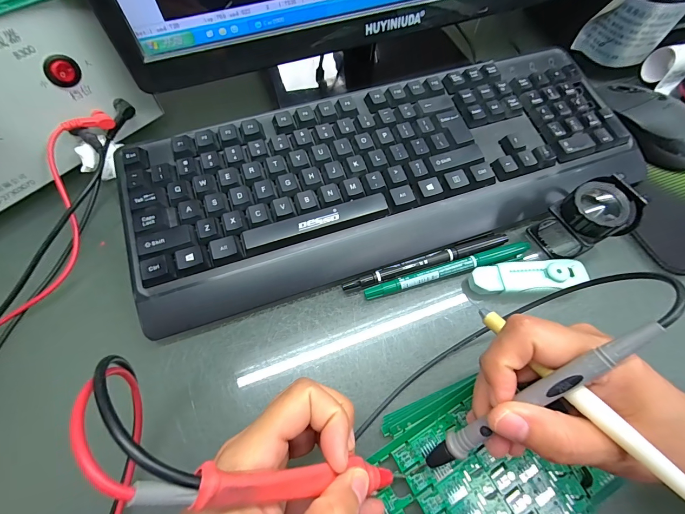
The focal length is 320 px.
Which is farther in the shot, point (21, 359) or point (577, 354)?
point (21, 359)

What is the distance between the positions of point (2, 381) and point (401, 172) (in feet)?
1.080

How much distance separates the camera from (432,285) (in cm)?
25.2

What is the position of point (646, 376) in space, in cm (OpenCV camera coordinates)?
(13.9, 5.5, 14.5)

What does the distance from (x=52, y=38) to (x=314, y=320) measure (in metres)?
0.273

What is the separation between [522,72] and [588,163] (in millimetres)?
110

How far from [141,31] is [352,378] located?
0.951ft

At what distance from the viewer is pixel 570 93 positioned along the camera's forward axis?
0.300 metres

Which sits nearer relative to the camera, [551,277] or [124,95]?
[551,277]

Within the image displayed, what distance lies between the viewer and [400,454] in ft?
0.631

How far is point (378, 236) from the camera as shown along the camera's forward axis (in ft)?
0.814

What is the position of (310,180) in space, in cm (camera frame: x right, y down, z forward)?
(-2.5, -6.1, 25.2)

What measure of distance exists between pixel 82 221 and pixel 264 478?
26.8 cm

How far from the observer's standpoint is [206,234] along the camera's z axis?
23.1 cm

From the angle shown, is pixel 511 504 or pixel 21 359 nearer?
pixel 511 504

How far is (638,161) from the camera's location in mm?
295

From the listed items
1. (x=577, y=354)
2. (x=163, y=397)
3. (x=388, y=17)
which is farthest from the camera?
(x=388, y=17)

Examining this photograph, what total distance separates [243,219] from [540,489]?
25.8 centimetres

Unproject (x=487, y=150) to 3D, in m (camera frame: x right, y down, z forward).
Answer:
(0.127, -0.094, 0.278)

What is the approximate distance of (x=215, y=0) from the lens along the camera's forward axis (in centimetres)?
45.2

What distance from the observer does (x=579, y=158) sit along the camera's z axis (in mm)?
285

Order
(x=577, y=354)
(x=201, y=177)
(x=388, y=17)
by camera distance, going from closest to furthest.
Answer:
(x=577, y=354), (x=201, y=177), (x=388, y=17)

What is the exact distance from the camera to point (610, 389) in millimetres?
145
